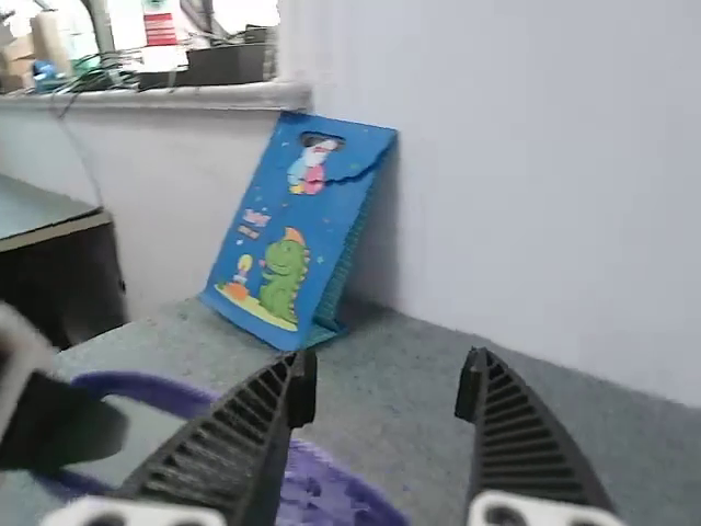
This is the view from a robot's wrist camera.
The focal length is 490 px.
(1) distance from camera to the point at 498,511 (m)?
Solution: 0.072
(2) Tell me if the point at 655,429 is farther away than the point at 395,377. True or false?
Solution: False.
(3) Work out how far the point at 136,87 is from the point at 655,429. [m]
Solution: 0.896
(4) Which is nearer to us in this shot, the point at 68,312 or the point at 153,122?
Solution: point at 153,122
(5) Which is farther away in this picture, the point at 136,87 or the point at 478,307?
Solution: point at 136,87
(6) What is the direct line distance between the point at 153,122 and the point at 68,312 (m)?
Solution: 0.677
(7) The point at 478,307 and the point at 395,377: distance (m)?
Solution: 0.119
